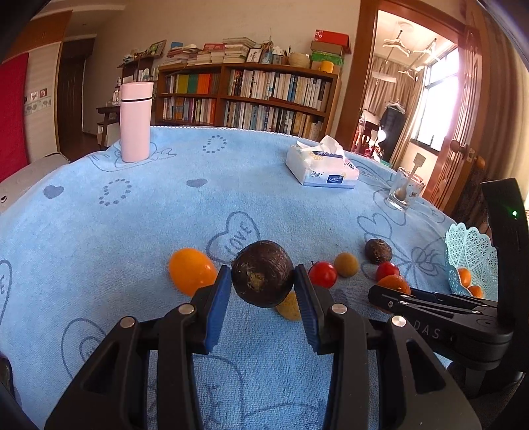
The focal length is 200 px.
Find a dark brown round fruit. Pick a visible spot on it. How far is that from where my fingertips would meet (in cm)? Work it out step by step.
Where the fingertips would meet: at (261, 271), depth ≈ 13.1 cm
Dark brown round fruit: at (263, 268), depth ≈ 11.3 cm
Ahead = object depth - fingertip depth = 11.3 - 13.1 = -1.8 cm
Right of the fingertips ≈ 0.1 cm
Down from the fingertips ≈ -0.6 cm
Straight-line distance = √(ahead² + right² + down²) = √((-1.8)² + 0.1² + (-0.6)²) = 1.9 cm
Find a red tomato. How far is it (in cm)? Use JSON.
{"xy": [322, 274], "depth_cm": 17.6}
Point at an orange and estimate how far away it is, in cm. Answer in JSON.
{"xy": [191, 271], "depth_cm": 14.5}
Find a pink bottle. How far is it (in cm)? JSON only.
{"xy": [136, 94], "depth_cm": 25.9}
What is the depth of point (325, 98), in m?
1.055
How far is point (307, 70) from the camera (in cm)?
96.8
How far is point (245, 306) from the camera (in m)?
0.158
